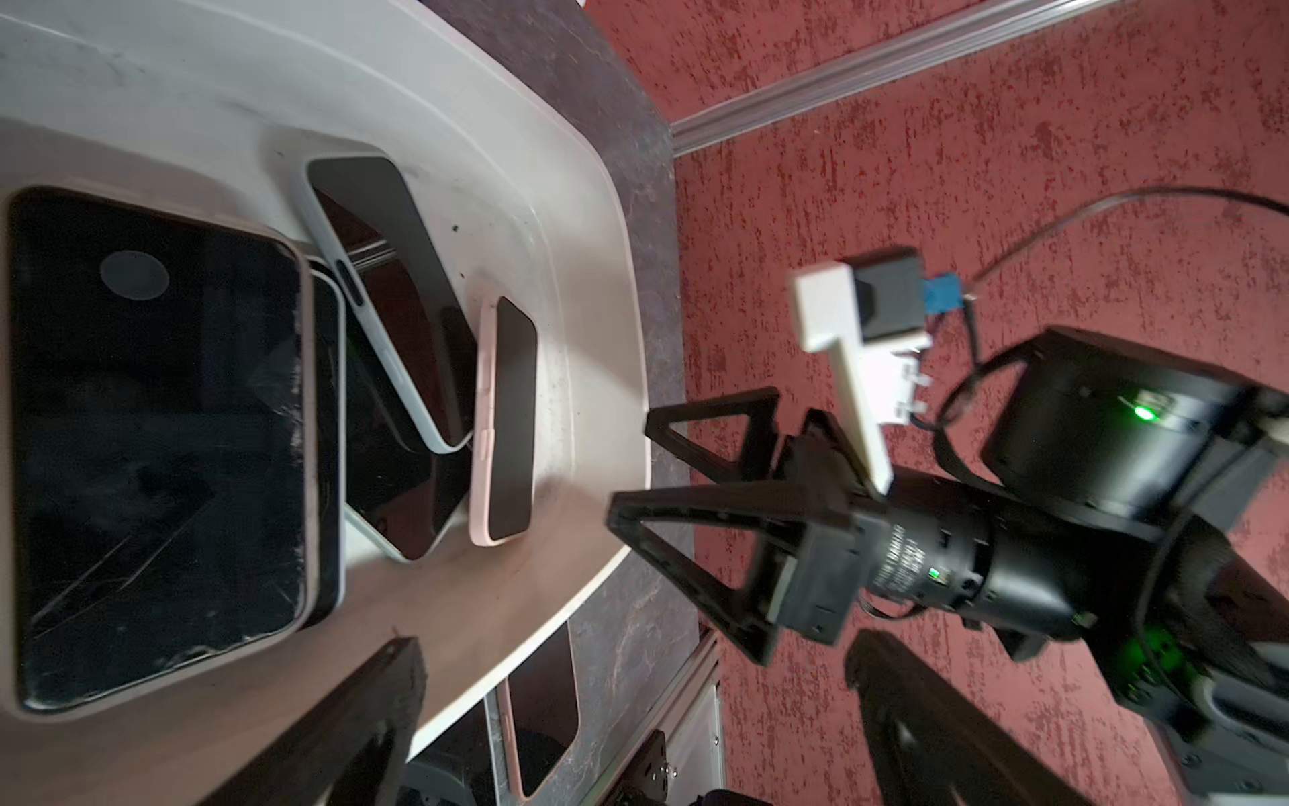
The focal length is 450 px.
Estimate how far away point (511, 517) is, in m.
0.302
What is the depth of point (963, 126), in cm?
56.3
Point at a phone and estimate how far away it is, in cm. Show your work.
Position in the image: (507, 331)
Opposite edges: (499, 543), (511, 301)
Span in pixels = sqrt((511 - 499)**2 + (543 - 301)**2) = 242 px
True span ~ 15.2 cm
Depth = focal length * true span / span in pixels = 450 * 15.2 / 242 = 28.3 cm
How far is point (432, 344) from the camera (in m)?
0.261
